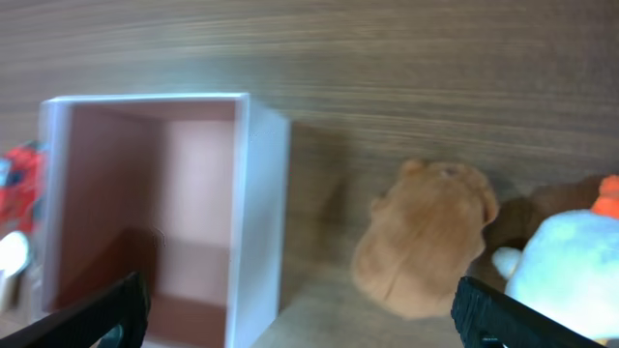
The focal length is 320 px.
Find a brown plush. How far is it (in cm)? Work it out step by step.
Pixel: (420, 246)
Endpoints: (371, 209), (472, 259)
Apparent span = √((472 − 371)² + (259 − 209)²) = 113 px
Actual span ≈ 6.6 cm
Distance from the camera = focal length × actual span / apparent span = 320 × 6.6 / 113 = 18.7 cm
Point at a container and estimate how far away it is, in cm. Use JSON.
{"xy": [164, 202], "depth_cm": 32.7}
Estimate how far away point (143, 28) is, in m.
0.344
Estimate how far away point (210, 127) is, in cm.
31.5
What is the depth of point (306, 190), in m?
0.287
